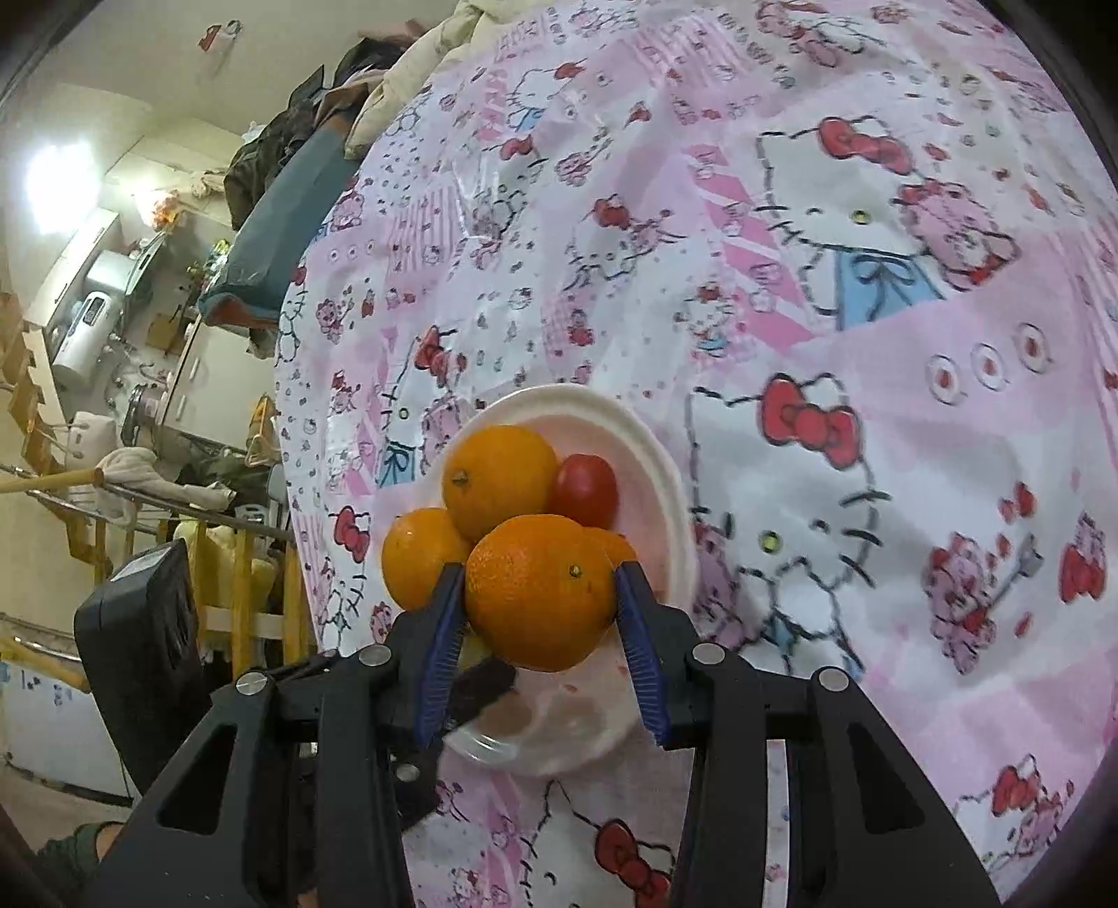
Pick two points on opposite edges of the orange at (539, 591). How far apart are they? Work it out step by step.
Real size ≈ 4.4 cm
Edge pixels: (513, 665), (566, 517)
Apparent size = √((566 − 513)² + (665 − 517)²) = 157 px
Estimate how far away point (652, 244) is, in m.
0.210
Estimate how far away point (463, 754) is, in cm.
18.1
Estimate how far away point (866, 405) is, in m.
0.122
